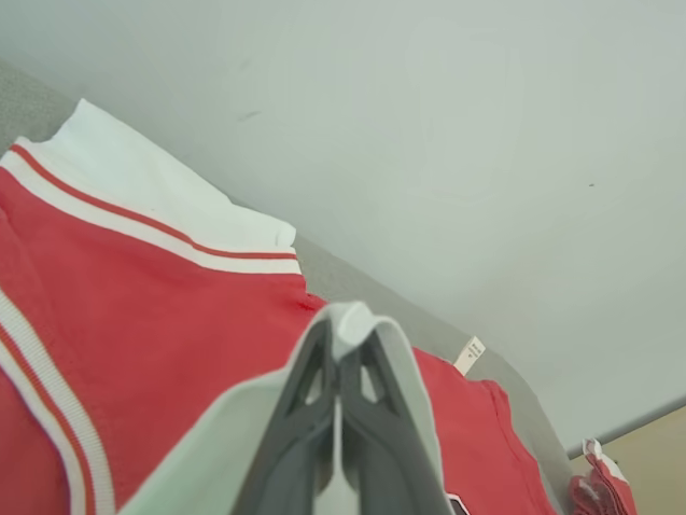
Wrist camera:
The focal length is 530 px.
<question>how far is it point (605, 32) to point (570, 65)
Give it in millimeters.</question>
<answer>39</answer>
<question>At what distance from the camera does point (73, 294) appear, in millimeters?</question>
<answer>210</answer>
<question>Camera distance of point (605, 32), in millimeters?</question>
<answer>515</answer>
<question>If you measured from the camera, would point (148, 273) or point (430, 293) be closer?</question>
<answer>point (148, 273)</answer>
